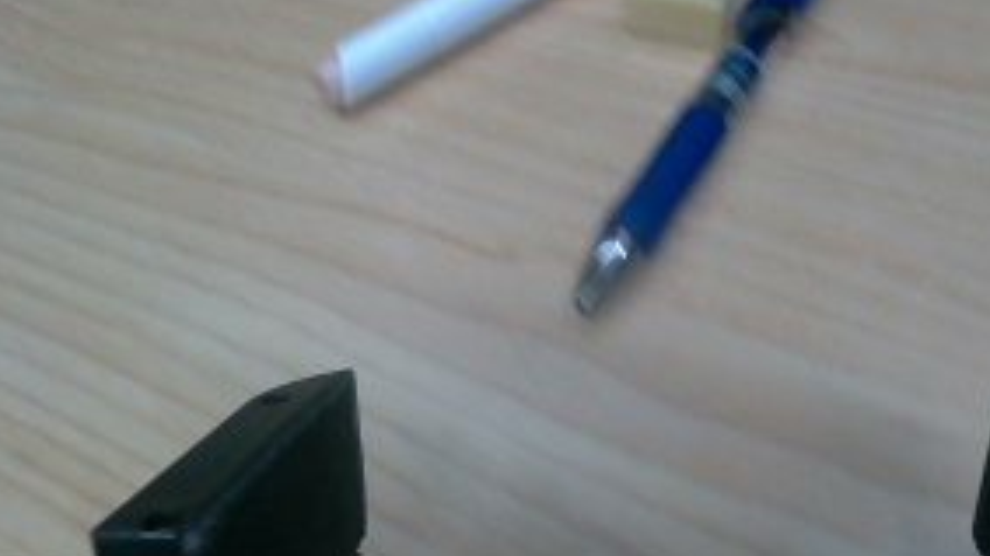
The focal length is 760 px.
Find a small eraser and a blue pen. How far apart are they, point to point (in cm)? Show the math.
Small eraser: at (680, 1), depth ≈ 17.8 cm
Blue pen: at (641, 211), depth ≈ 14.7 cm
Difference across the image ≈ 5.7 cm
Depth difference = 17.8 - 14.7 = 3.1 cm
Straight-line distance = √(difference across the image² + depth difference²) = √(5.7² + 3.1²) = 6.5 cm
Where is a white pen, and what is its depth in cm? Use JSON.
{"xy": [418, 33], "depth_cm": 17.5}
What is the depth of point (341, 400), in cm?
8.8
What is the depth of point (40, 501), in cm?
12.8
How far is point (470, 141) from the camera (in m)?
0.170
